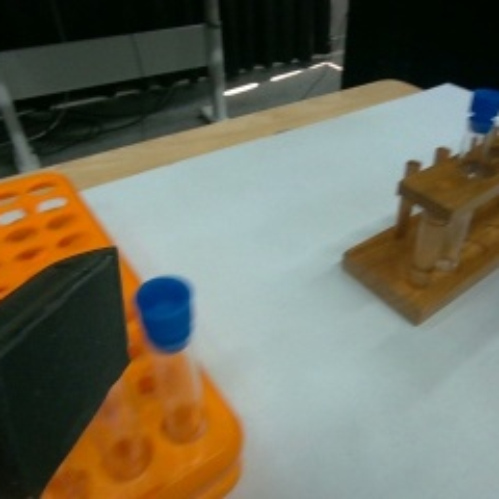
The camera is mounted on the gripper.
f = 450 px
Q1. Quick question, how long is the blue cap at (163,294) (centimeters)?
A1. 2 cm or so.

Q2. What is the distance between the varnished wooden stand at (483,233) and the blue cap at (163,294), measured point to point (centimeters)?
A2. Estimated: 26 cm.

